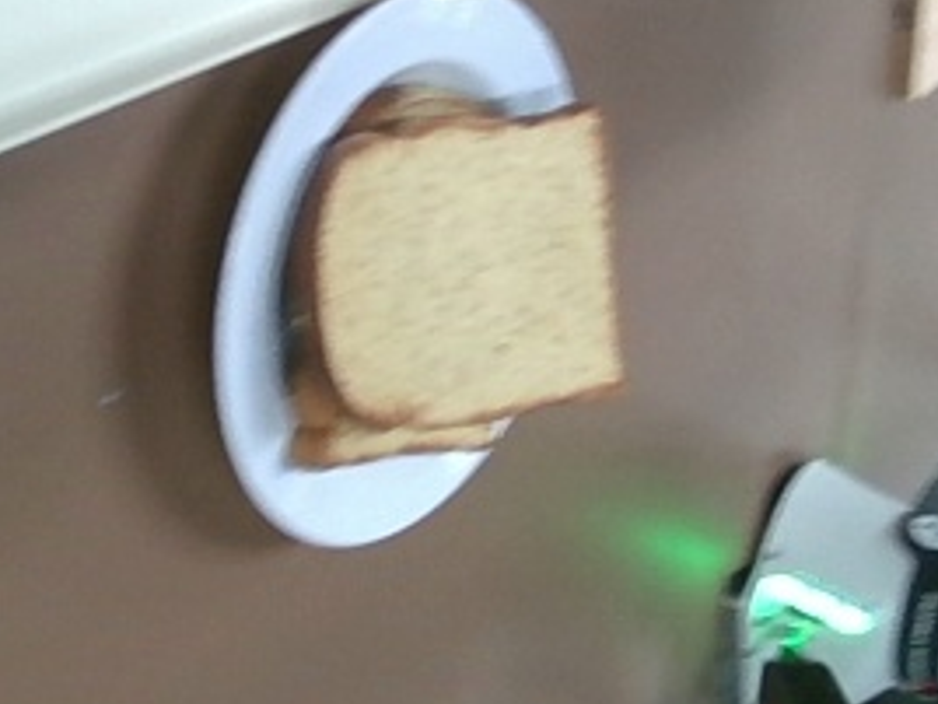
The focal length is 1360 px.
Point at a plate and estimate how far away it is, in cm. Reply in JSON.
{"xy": [453, 33], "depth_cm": 51.2}
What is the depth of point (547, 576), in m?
0.737
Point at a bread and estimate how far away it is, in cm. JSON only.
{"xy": [453, 243], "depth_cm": 48.2}
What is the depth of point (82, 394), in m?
0.436
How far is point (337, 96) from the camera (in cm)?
46.3
